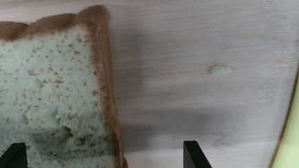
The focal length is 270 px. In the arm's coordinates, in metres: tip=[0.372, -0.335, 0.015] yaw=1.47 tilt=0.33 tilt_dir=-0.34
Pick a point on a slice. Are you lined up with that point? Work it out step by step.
Slice: at (5, 103)
Going straight down, the gripper lands at: (105, 145)
Error right in the picture ≈ -0.053 m
Error up in the picture ≈ 0.037 m
Picture right, in the arm's axes = (cos(yaw), sin(yaw)) = (cos(1.47), sin(1.47)) = (0.101, 0.995)
Picture up, in the arm's axes = (-sin(yaw), cos(yaw)) = (-0.995, 0.101)
Move = error right × picture right + error up × picture up = -0.053 × (0.101, 0.995) + 0.037 × (-0.995, 0.101) = (-0.042, -0.049) m
Target = tip + move = (0.372, -0.335) + (-0.042, -0.049) = (0.330, -0.384) m
Distance to move = √((-0.042)² + (-0.049)²) = 0.065 m
Lined up (within 0.02 m)? 0.065 ≥ 0.02, so no
